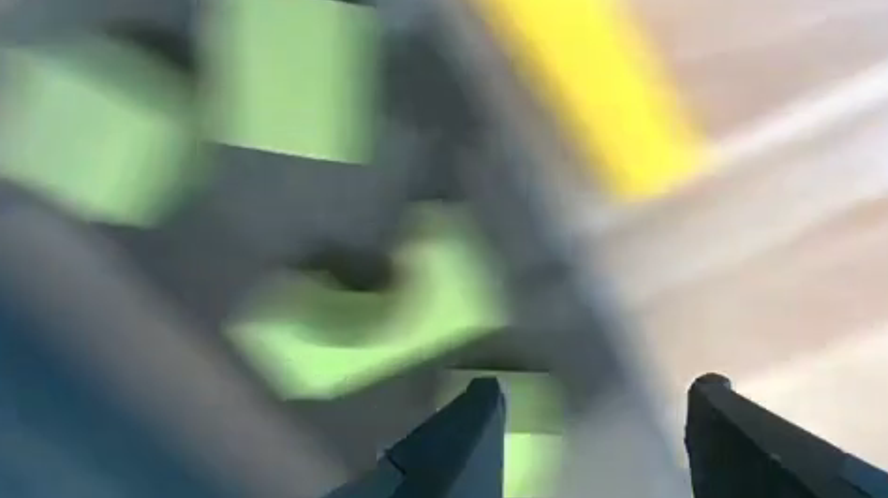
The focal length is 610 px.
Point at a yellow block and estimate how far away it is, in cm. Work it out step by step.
Position in the image: (557, 15)
Edges: (541, 95), (638, 32)
Apparent size = √((638 - 541)² + (95 - 32)²) = 116 px
Physical size ≈ 3.0 cm
Distance from the camera = focal length × physical size / apparent size = 610 × 3.0 / 116 = 15.8 cm
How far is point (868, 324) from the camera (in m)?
0.211
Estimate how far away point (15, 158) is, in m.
0.145
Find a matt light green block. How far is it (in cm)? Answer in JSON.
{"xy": [87, 130], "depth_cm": 13.9}
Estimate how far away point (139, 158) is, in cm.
14.3
